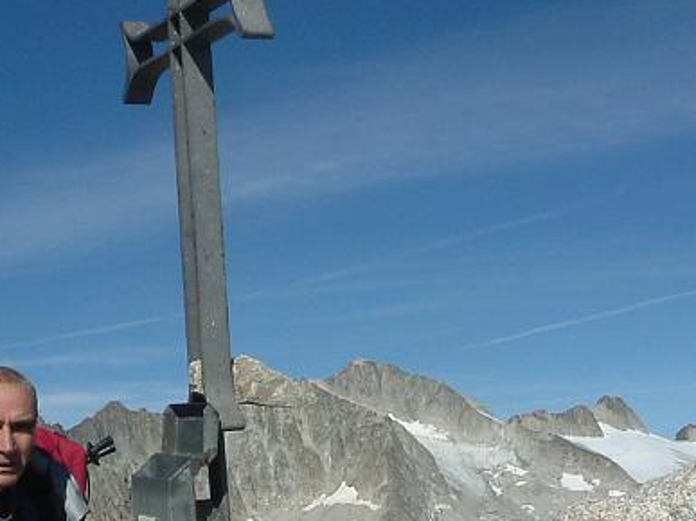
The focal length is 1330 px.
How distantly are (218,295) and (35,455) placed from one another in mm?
2243

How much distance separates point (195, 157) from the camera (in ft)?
25.2

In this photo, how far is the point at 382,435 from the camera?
3048 inches

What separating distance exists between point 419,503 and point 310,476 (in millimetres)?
7280

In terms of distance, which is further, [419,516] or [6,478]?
[419,516]

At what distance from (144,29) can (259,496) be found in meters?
72.5

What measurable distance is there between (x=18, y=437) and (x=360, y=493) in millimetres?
72956

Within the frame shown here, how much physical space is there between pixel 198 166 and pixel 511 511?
72.6 m

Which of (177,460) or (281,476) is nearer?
(177,460)

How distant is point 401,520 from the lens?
7337 centimetres

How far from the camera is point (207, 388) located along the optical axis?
7432 millimetres

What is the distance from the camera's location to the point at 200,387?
7444 millimetres

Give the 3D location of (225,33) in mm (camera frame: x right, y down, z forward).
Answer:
(-697, -1295, 7599)

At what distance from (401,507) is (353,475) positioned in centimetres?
453

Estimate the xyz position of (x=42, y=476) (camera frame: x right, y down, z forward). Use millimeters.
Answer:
(-1272, 901, 5522)

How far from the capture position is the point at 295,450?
79587 millimetres

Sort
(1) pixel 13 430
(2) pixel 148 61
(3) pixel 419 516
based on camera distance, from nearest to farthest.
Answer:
(1) pixel 13 430 < (2) pixel 148 61 < (3) pixel 419 516

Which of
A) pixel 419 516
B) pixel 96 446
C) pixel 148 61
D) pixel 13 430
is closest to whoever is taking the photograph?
pixel 13 430

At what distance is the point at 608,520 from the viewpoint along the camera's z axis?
4910mm

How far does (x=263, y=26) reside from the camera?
7163 mm

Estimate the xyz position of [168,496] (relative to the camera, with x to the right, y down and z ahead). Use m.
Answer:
(-0.94, 1.23, 6.92)

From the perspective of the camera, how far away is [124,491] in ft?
217
